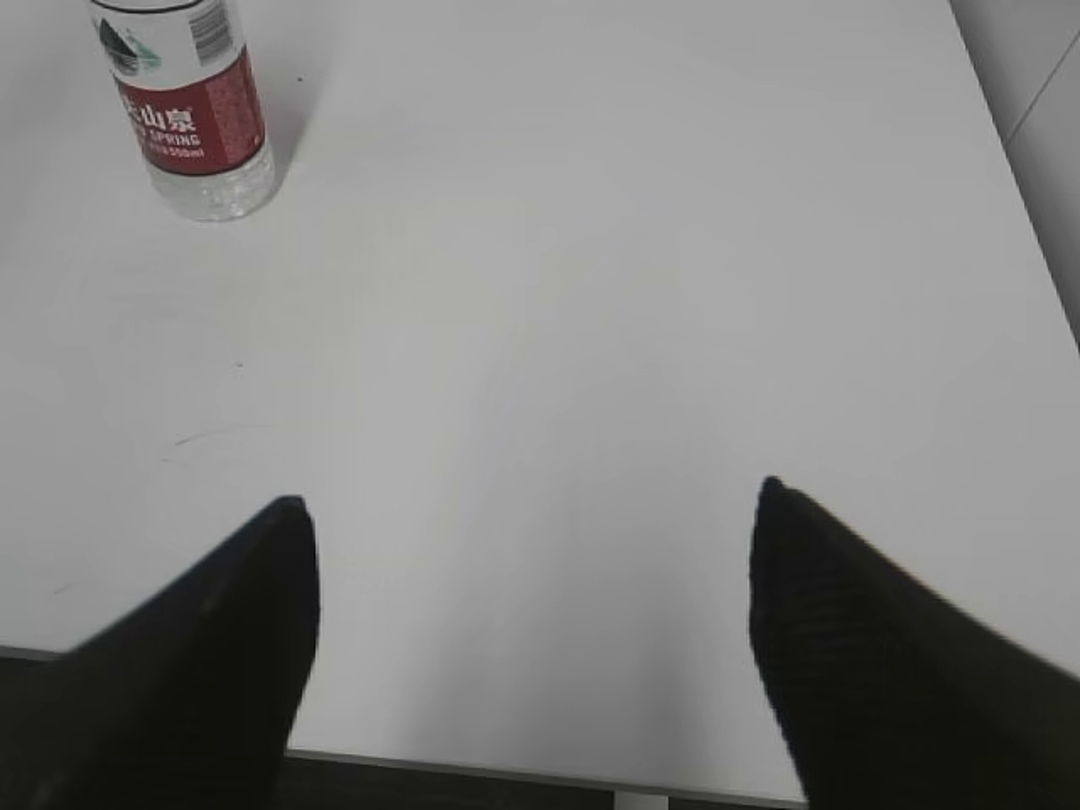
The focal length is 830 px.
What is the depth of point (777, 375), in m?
0.416
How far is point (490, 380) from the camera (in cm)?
40.3
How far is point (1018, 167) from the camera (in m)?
0.544
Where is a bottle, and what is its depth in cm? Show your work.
Position in the image: (186, 110)
Edge pixels: (130, 121), (253, 80)
Size in pixels = √((253 − 130)² + (121 − 80)²) = 130 px
Real size ≈ 6.2 cm
Distance = focal length × real size / size in pixels = 830 × 6.2 / 130 = 39.6 cm
